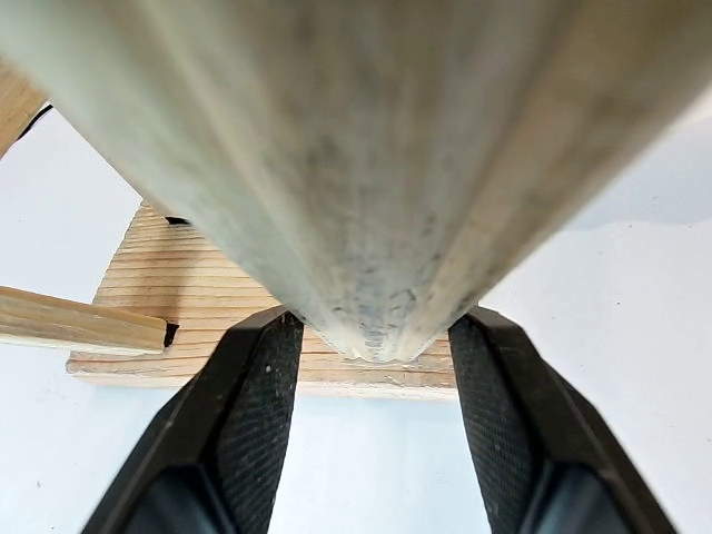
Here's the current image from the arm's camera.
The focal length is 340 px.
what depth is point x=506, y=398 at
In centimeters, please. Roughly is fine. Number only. 6
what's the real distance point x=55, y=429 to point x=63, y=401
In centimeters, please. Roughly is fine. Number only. 2
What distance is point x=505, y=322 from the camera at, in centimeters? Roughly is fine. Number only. 8
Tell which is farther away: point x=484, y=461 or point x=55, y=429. point x=55, y=429
